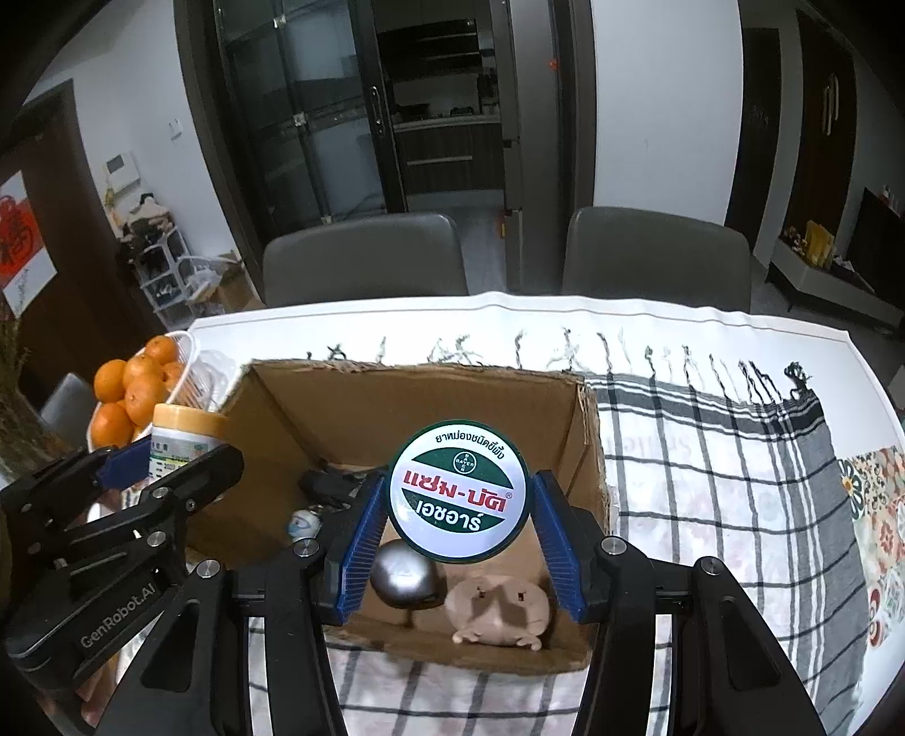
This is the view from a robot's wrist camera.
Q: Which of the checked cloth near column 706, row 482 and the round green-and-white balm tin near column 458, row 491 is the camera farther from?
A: checked cloth
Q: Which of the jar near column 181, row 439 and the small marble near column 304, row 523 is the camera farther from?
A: small marble
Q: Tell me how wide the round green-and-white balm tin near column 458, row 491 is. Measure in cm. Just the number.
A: 4.8
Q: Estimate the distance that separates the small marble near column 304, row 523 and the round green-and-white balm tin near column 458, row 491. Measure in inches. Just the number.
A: 8.8
